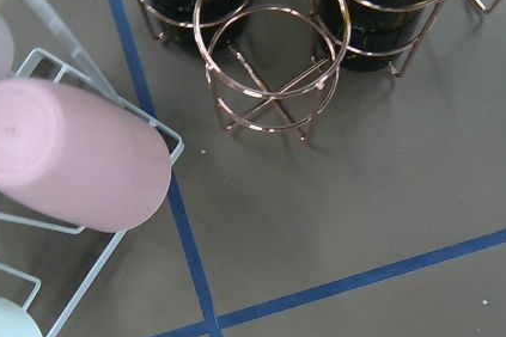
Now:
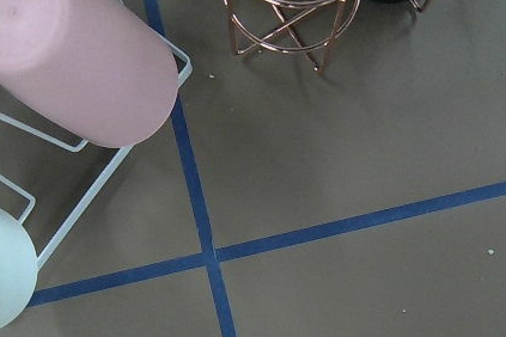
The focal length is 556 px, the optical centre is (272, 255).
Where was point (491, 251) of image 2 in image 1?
[485, 302]
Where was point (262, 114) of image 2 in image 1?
[254, 184]
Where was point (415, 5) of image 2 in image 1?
[393, 71]
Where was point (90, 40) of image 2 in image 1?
[84, 148]
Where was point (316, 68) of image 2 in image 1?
[302, 138]
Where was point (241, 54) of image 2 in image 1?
[230, 129]
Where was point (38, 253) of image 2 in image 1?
[46, 335]
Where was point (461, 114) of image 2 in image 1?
[444, 170]
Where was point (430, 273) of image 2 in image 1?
[426, 326]
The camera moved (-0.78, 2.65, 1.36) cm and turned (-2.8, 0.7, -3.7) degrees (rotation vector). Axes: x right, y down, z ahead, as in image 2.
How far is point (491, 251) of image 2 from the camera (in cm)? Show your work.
In image 1: (485, 302)
Lens distortion: small
Without the rotation = (485, 302) rotated by (2.8, -0.7, 3.7) degrees = (474, 288)
Parallax in y = 288 - 251 = 37 px
Pixels from centre = 288 - 255 = 33 px
Depth = (focal length · move down - pixels from centre · move ahead) / parallax = (556 · 2.65 - 33 · 1.36) / 37 = (1473.4 - 44.88) / 37 = 1428.52 / 37 = 38.6 cm
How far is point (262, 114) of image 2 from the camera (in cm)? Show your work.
In image 1: (254, 184)
Lens distortion: small
Without the rotation = (254, 184) rotated by (2.8, -0.7, 3.7) degrees = (253, 155)
Parallax in y = 155 - 114 = 41 px
Pixels from centre = 155 - 255 = -100 px
Depth = (focal length · move down - pixels from centre · move ahead) / parallax = (556 · 2.65 - (-100) · 1.36) / 41 = (1473.4 - (-136)) / 41 = 1609.4 / 41 = 39.3 cm
